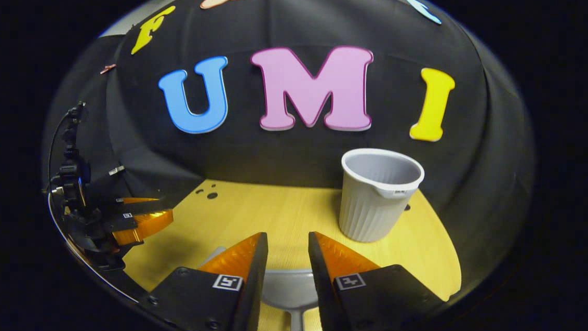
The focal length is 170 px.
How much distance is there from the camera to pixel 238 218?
56.6cm

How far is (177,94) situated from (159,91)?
110 millimetres

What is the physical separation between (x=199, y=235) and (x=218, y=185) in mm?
348

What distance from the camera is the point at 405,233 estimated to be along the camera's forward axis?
0.436 m

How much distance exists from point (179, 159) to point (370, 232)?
2.722ft

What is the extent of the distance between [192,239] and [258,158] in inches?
16.60

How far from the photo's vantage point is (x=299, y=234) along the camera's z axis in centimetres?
49.9

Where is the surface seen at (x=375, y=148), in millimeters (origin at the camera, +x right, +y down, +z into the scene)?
(277, -64, 511)

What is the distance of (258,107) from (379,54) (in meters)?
0.407

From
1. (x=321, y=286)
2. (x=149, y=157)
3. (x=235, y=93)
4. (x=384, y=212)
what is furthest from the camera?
(x=149, y=157)

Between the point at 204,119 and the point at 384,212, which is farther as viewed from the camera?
the point at 204,119

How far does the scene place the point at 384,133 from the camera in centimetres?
47.2

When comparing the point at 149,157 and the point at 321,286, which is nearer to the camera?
the point at 321,286

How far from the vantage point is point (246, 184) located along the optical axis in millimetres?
778

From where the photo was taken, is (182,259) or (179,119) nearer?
(182,259)

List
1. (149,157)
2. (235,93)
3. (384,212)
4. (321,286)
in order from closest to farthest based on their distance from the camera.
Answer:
(321,286), (384,212), (235,93), (149,157)

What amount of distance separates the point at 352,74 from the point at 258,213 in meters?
0.610

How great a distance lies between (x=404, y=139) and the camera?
18.54 inches

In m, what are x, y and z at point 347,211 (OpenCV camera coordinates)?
(0.149, 0.144, 0.431)

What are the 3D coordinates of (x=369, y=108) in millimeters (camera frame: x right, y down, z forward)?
(225, -188, 429)

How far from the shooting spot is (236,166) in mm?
643

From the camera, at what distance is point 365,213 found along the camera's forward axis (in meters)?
0.373

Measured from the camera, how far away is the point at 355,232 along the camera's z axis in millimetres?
435
